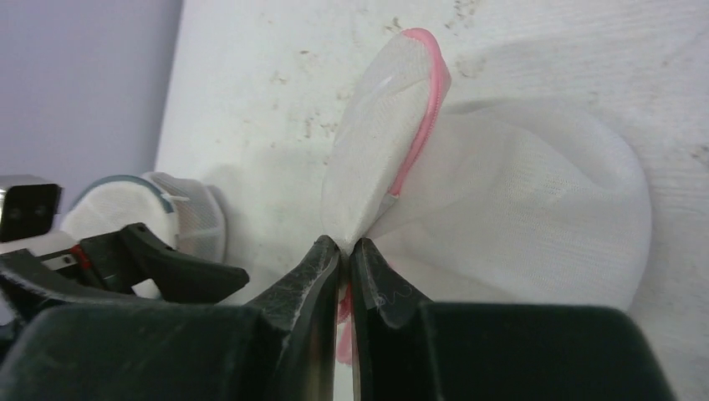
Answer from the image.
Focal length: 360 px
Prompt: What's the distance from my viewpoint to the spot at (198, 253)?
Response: Approximately 41.9 centimetres.

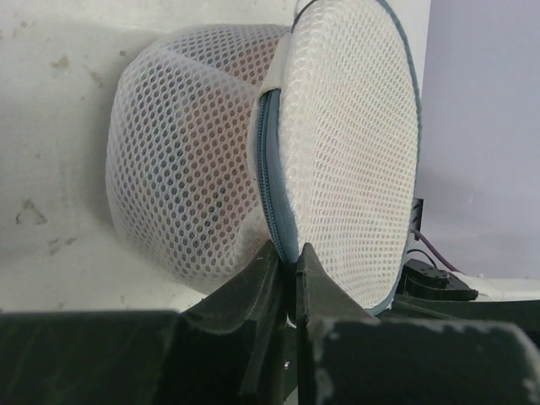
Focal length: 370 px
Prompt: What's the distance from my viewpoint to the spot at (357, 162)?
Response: Approximately 19.4 centimetres.

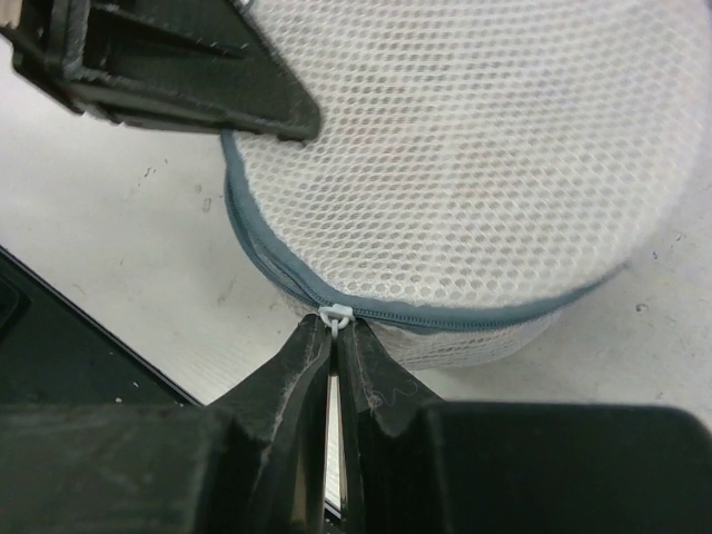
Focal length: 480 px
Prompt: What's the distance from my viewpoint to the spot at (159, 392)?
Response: Approximately 30.2 centimetres.

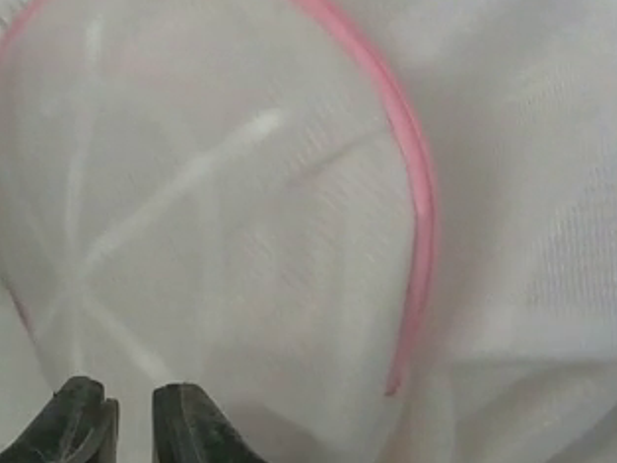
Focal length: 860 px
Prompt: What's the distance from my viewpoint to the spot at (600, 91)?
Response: Approximately 15.9 centimetres.

